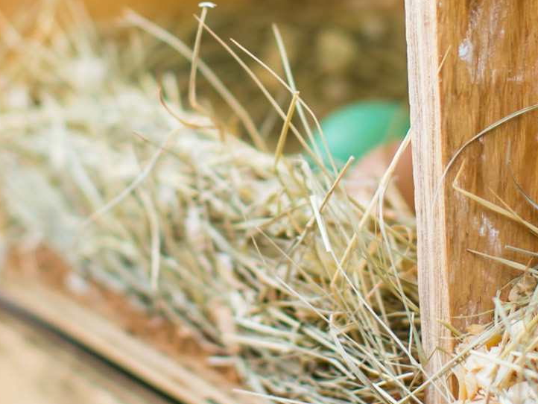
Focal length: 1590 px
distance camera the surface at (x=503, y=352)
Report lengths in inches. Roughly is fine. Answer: Around 21 in.
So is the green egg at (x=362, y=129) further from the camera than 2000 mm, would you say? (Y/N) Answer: N.
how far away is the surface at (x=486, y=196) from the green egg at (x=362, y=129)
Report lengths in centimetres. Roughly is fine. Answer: roughly 17 cm
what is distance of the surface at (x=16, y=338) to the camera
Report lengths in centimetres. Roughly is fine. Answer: Somewhere near 72 cm.
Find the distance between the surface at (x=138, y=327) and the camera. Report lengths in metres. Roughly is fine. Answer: Roughly 0.69 m from the viewpoint.
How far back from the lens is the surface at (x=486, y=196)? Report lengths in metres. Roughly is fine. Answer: Roughly 0.54 m from the viewpoint.
